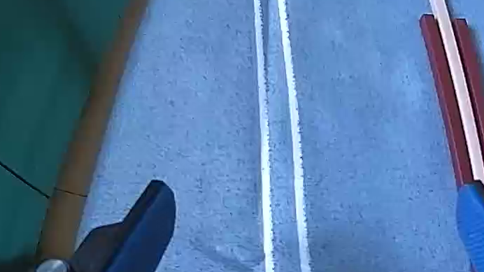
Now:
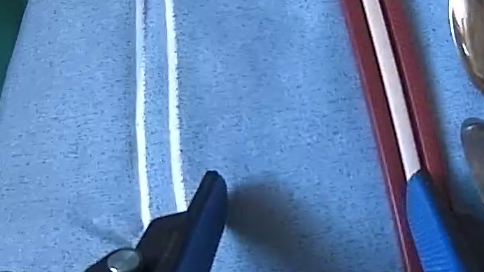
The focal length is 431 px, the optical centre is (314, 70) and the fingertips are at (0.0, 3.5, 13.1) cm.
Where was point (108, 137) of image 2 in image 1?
[234, 177]
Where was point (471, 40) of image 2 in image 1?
out of view
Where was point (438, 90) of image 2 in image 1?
out of view
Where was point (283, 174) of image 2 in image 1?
[389, 221]
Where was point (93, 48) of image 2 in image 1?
[217, 95]
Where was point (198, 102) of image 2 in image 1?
[319, 156]
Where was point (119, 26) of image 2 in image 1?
[242, 78]
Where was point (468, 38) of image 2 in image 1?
out of view
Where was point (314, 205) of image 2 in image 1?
[412, 247]
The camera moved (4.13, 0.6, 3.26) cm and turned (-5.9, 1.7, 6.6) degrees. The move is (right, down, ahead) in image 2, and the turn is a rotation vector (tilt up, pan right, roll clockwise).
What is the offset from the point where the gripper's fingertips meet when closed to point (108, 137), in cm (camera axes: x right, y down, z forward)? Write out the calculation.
Match in image 1: (234, 177)
Lens distortion: too large to triangulate
Depth by eye ≈ 14.4 cm
Right of the camera ≈ -7.6 cm
Down from the camera ≈ 2.5 cm
Offset = (right, down, depth) - fingertips = (-7.6, 2.5, 14.4) - (0.0, 3.5, 13.1) = (-7.6, -1.0, 1.3) cm
Between the fingers? no
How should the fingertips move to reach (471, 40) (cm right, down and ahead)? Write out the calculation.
Match in image 1: out of view, so can't triangulate
Depth by eye ≈ 14.7 cm
Right of the camera ≈ 5.6 cm
Down from the camera ≈ -1.1 cm
Offset = (right, down, depth) - fingertips = (5.6, -1.1, 14.7) - (0.0, 3.5, 13.1) = (5.6, -4.6, 1.6) cm
Between the fingers? no
